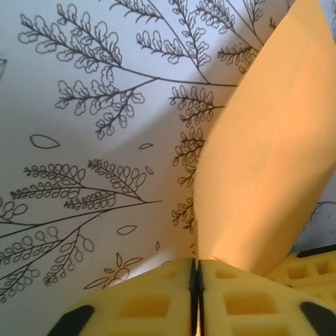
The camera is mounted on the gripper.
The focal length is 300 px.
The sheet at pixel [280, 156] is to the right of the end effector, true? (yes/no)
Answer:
yes
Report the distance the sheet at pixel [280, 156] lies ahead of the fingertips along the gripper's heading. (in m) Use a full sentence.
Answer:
The along-axis distance from the fingertips to the sheet at pixel [280, 156] works out to 0.049 meters.
